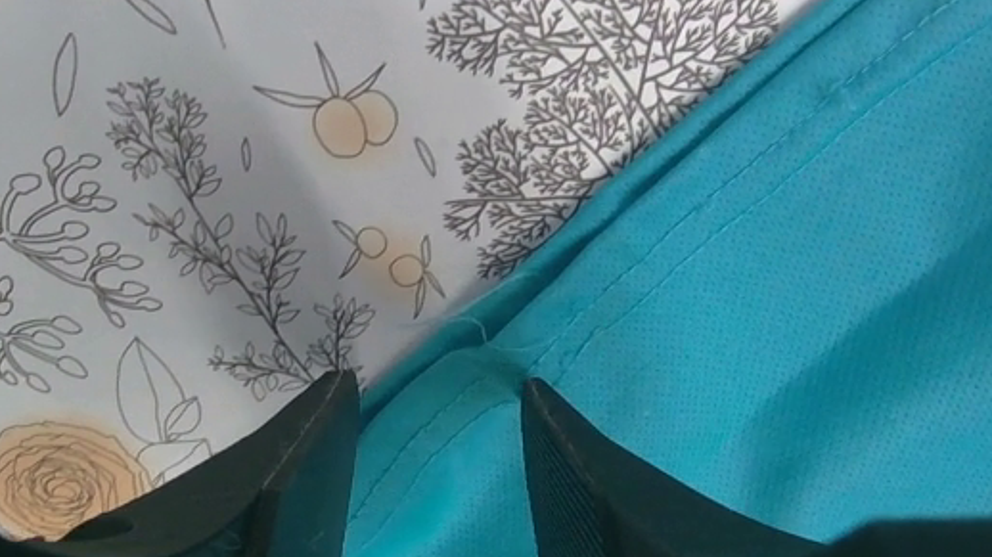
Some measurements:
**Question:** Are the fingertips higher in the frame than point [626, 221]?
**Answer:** No.

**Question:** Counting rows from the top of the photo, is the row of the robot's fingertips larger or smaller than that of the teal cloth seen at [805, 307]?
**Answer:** The row number is larger for the robot's fingertips.

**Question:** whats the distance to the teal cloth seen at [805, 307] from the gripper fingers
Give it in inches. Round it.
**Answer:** It measures 3 inches.

